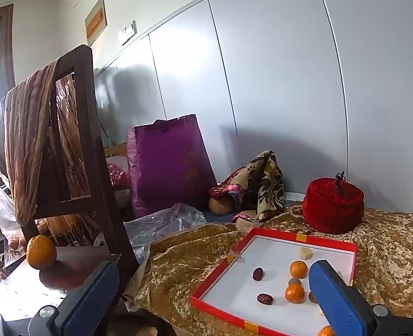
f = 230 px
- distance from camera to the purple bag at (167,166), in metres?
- Approximately 0.624 metres.
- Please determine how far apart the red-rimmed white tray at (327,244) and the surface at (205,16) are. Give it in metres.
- Approximately 0.832 metres.
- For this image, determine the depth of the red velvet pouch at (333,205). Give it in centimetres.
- Approximately 48.0 centimetres.
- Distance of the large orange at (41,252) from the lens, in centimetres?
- Approximately 40.9 centimetres.
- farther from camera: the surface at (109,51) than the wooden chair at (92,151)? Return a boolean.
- True
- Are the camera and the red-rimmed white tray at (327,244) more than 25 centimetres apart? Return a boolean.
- True
